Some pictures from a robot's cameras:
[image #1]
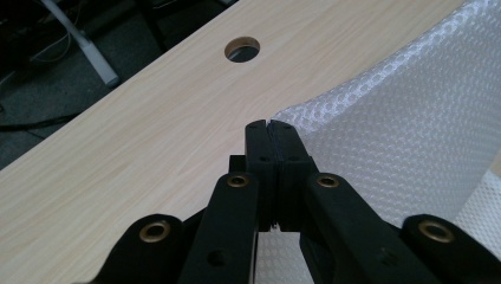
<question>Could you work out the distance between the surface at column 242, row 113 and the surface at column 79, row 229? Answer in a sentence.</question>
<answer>I'd say 21.5 centimetres.</answer>
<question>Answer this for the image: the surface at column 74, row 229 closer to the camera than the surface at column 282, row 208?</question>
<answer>no</answer>
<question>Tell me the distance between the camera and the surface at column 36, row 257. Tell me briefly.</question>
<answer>Roughly 26.1 centimetres.</answer>
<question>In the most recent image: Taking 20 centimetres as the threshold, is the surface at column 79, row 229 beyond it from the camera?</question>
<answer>yes</answer>
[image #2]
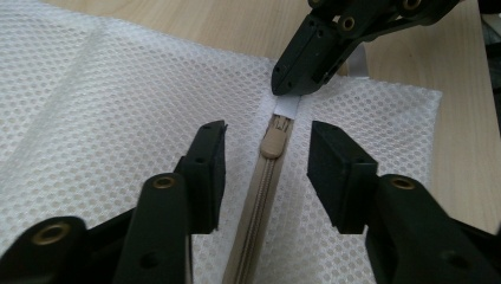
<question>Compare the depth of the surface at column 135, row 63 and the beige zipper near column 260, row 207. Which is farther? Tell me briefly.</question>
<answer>Looks like the surface at column 135, row 63.</answer>
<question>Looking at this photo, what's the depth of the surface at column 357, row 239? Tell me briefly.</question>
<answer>Around 11.6 centimetres.</answer>
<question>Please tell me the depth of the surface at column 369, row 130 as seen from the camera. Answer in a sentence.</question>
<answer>It's 13.6 centimetres away.</answer>
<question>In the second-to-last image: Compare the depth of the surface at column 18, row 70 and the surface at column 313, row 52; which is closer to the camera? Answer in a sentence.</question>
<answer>The surface at column 313, row 52 is nearer the lens.</answer>
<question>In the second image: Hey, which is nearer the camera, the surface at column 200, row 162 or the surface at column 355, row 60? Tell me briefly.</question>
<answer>the surface at column 200, row 162</answer>
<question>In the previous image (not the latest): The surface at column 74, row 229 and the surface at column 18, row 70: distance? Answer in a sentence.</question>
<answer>I get 179.3 centimetres.</answer>
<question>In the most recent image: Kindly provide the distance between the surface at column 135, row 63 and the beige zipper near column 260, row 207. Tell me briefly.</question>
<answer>Close to 10.3 centimetres.</answer>
